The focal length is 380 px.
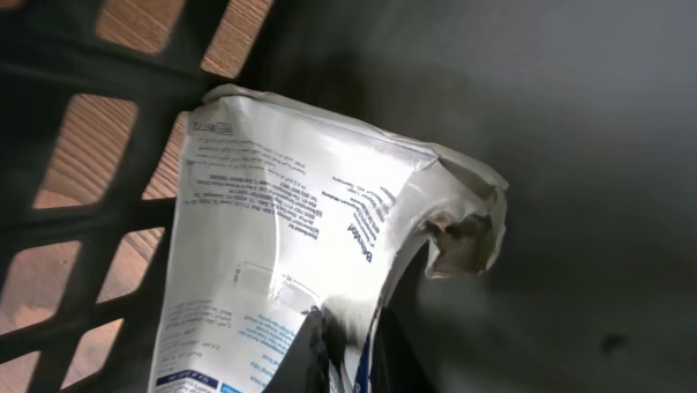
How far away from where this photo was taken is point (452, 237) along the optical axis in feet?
0.285

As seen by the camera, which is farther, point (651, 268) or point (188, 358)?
point (188, 358)

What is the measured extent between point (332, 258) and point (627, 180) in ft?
0.241

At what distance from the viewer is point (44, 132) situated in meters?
0.067

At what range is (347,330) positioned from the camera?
3.22 inches

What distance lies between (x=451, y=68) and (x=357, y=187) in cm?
4.1

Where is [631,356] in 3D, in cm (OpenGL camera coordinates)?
(7.1, -4.0, -9.2)

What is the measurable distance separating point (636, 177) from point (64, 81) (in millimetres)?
121

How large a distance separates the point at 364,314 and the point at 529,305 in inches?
1.74

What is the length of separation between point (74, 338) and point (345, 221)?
8.5 cm

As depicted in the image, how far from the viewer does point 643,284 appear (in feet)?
0.293

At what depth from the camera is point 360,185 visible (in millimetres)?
86

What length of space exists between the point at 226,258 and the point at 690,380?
0.121 m

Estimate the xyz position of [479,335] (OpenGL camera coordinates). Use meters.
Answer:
(0.036, -0.038, -0.101)

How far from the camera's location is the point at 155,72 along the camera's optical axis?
0.077m

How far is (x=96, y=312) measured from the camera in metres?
0.107

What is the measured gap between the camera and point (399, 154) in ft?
0.272

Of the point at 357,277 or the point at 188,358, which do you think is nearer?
the point at 357,277

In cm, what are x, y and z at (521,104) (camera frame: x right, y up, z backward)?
(4.3, 2.3, -9.3)

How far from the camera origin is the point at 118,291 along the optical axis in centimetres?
10.8
